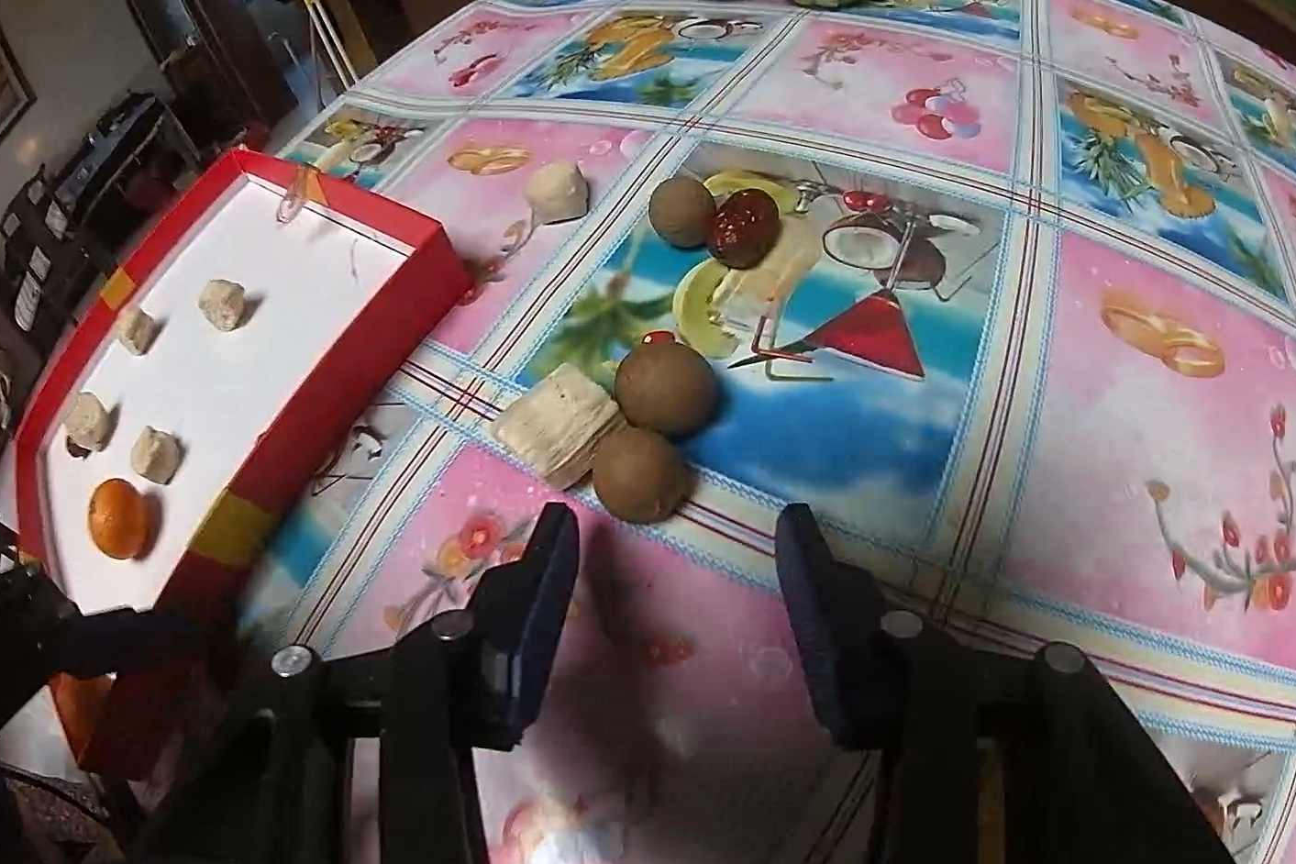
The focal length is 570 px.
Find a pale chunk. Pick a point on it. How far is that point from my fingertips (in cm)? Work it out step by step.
Where the fingertips would meet: at (681, 527), depth ≈ 12.9 cm
Pale chunk: at (561, 425), depth ≈ 12.6 cm
Ahead = object depth − fingertip depth = 12.6 − 12.9 = -0.3 cm
Right of the fingertips ≈ -2.7 cm
Down from the fingertips ≈ -2.4 cm
Total distance = √(ahead² + right² + down²) = √((-0.3)² + (-2.7)² + (-2.4)²) = 3.6 cm
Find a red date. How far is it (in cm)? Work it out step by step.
Position in the image: (742, 226)
Edges: (719, 205), (771, 252)
Apparent span = √((771 − 719)² + (252 − 205)²) = 70 px
Actual span ≈ 2.2 cm
Depth = focal length × actual span / apparent span = 570 × 2.2 / 70 = 17.9 cm
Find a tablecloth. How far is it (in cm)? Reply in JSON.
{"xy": [1142, 447], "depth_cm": 11.6}
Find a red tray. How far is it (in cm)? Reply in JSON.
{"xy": [345, 337], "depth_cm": 15.1}
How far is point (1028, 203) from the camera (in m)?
0.17
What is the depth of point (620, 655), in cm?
11.5
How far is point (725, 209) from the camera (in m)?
0.17
